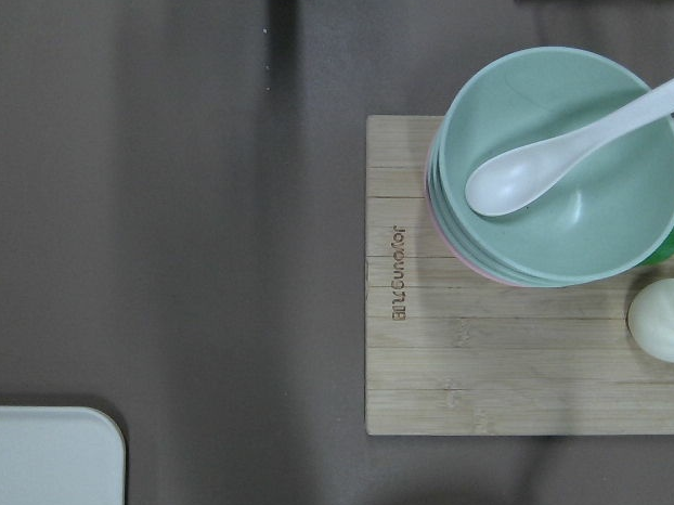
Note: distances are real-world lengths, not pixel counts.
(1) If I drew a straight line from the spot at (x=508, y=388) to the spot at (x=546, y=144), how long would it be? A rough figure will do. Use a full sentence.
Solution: The segment joining the spot at (x=508, y=388) and the spot at (x=546, y=144) has a length of 7 inches.
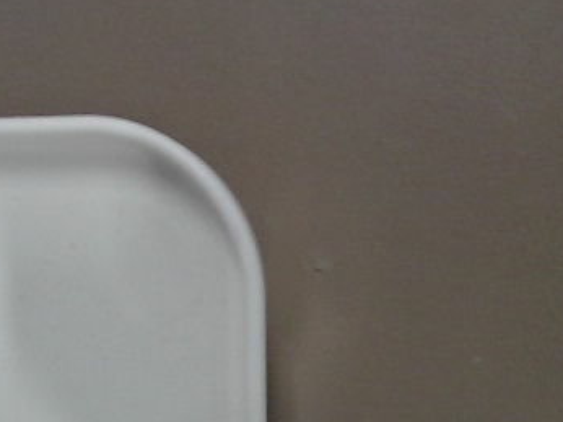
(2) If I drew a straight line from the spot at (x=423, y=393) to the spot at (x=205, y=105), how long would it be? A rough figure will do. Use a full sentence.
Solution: The segment joining the spot at (x=423, y=393) and the spot at (x=205, y=105) has a length of 4 inches.
